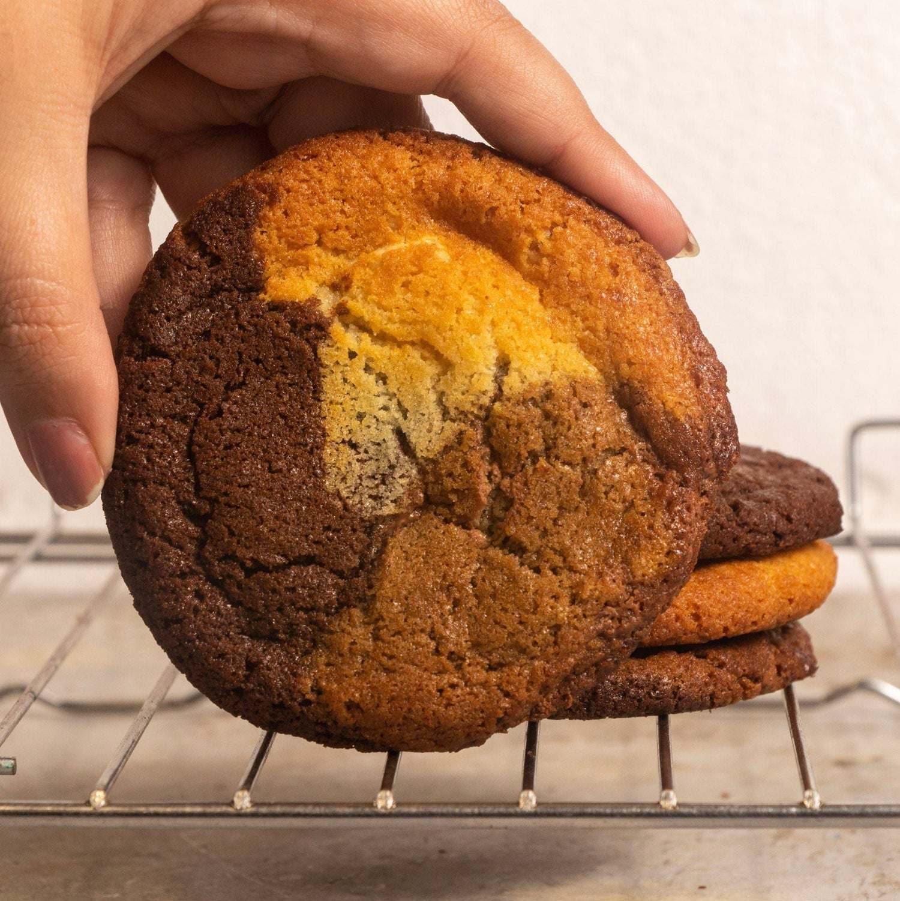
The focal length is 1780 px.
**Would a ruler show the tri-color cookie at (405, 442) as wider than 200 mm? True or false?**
False

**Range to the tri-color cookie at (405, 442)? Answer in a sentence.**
In this image, the depth of the tri-color cookie at (405, 442) is roughly 10.0 in.

